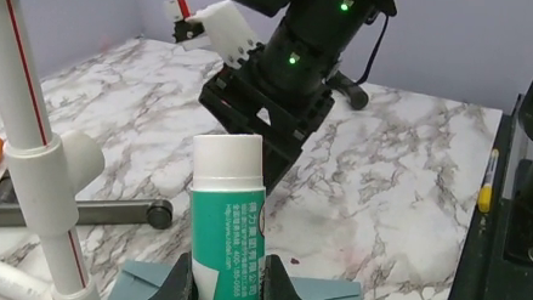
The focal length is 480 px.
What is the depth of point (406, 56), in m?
0.787
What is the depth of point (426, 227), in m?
0.499
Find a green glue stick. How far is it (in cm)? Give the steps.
Position in the image: (228, 187)
Edges: (194, 278), (260, 278)
Size in the image = 260 − 194 = 66 px
Actual size ≈ 1.7 cm
Depth = focal length × actual size ÷ size in the image = 480 × 1.7 ÷ 66 = 12.4 cm
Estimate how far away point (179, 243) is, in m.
0.476
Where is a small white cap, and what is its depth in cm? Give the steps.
Position in the image: (228, 160)
Edges: (194, 162), (261, 162)
Size in the image = 261 − 194 = 67 px
Actual size ≈ 1.6 cm
Depth = focal length × actual size ÷ size in the image = 480 × 1.6 ÷ 67 = 11.5 cm
